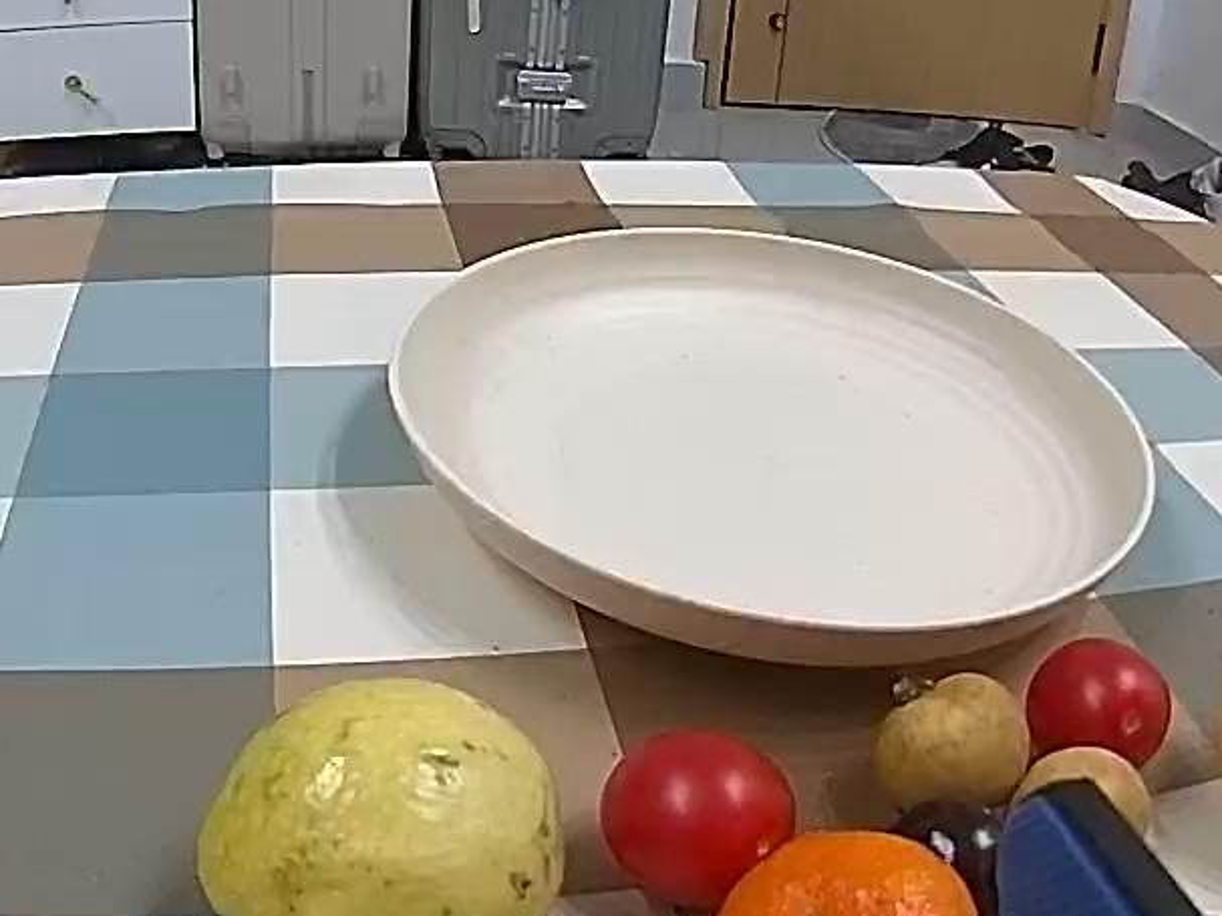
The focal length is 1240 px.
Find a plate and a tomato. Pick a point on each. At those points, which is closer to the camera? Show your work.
Plate: pixel (743, 443), depth ≈ 41.8 cm
Tomato: pixel (699, 808), depth ≈ 23.9 cm
Comparison: 23.9 < 41.8
Closer to the camera: tomato
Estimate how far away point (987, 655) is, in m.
0.33
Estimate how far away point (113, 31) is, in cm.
205.8
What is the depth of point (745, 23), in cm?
317.4
